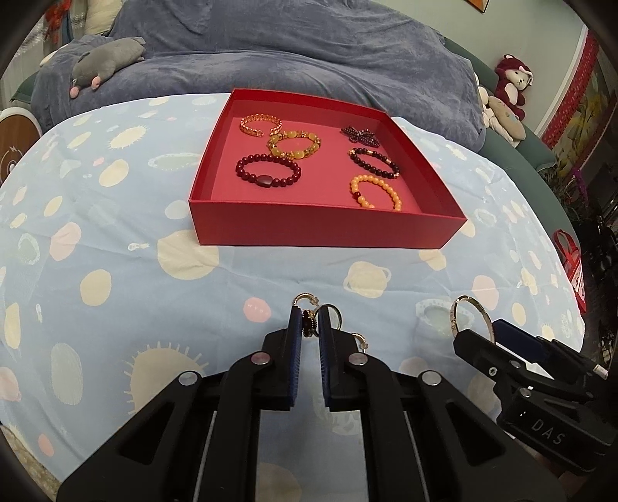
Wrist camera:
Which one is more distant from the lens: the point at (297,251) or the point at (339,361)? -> the point at (297,251)
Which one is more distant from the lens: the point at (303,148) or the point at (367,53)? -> the point at (367,53)
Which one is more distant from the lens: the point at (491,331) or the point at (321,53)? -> the point at (321,53)
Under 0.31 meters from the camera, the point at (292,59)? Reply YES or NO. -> NO
